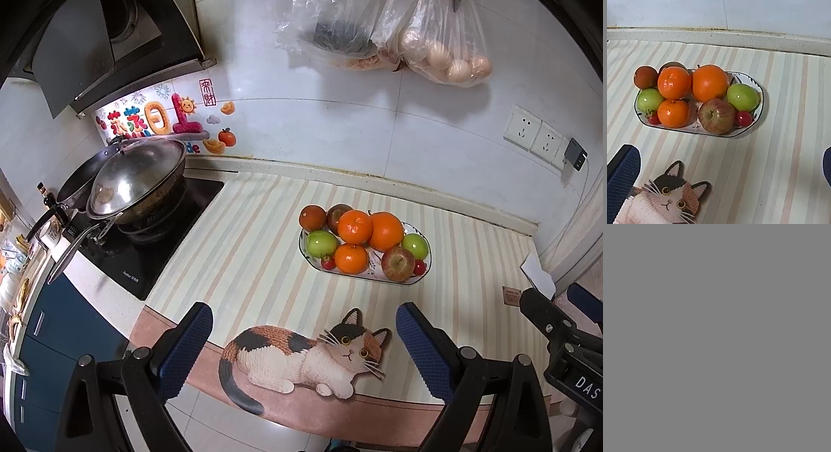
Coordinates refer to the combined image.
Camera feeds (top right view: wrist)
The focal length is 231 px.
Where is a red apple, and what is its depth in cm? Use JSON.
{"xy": [716, 116], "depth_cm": 38.4}
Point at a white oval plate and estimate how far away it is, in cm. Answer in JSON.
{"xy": [758, 110], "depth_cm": 43.1}
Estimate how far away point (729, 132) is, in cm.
41.7
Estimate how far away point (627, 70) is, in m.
0.590
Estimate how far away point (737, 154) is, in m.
0.405
